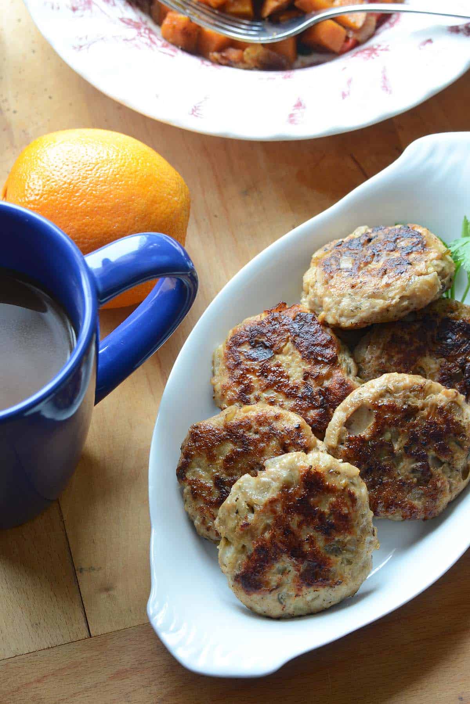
Input: How far away does the sausage patty at <296, 536> sit from the point where this was shot? In centimetres, please. Format: JSON
Output: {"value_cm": 40.1}
Input: nearer the camera? point <243, 534> or point <448, 215>
Format: JSON
Output: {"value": "point <243, 534>"}
Input: Estimate how far from the lens the mug handle at <150, 311> is. In centimetres, please. Format: JSON
Output: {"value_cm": 41.5}
Input: How far back from the lens is point <338, 161>? In centimetres, please. Format: JSON
Output: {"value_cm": 53.8}
Input: quick q: point <58, 516> under 80 cm from the cam? Format: JSON
Output: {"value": true}
